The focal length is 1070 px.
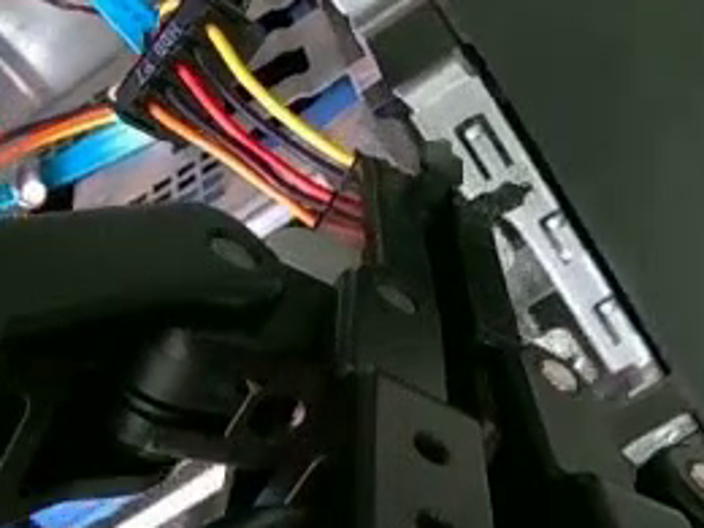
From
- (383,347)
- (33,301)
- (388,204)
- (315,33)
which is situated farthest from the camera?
(315,33)

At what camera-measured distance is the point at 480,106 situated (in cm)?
16.7

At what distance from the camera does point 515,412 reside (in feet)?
0.384

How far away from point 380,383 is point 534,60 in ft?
0.258

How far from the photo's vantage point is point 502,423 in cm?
11.9

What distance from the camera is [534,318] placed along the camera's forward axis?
20.9 cm

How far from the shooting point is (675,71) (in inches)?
6.48

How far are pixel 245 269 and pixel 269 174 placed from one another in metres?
0.054

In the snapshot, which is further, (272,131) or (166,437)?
(272,131)

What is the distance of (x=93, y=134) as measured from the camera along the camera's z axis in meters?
0.260

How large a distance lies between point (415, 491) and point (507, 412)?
0.036 m

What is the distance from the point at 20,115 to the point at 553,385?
0.823 ft

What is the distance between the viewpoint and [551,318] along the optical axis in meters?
0.207

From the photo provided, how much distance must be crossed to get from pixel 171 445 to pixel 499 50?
8.1 cm

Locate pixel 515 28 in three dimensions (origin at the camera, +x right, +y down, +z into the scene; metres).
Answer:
(0.024, -0.034, 0.157)

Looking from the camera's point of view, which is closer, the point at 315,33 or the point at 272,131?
the point at 272,131

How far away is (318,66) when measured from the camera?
0.237 m

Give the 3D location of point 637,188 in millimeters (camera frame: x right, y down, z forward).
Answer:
(46, -12, 175)

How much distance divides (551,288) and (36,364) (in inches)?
5.19

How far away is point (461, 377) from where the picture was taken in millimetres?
126

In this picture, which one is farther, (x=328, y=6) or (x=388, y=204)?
(x=328, y=6)

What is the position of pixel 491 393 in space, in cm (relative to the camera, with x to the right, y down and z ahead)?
(1.6, 1.5, 12.4)

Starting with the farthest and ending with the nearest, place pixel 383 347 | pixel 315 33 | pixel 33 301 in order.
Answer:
pixel 315 33
pixel 383 347
pixel 33 301
